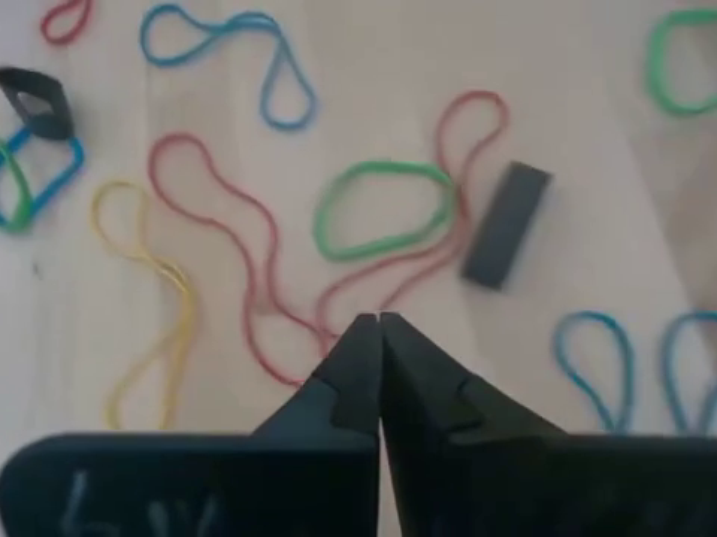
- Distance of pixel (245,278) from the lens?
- 0.227 meters
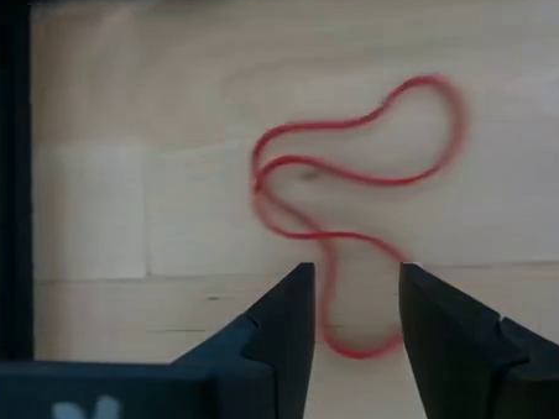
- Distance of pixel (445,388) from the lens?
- 0.072 meters
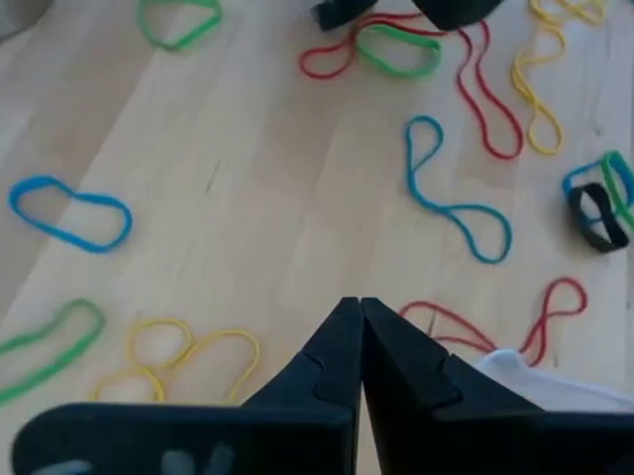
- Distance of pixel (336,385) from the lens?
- 0.062 meters
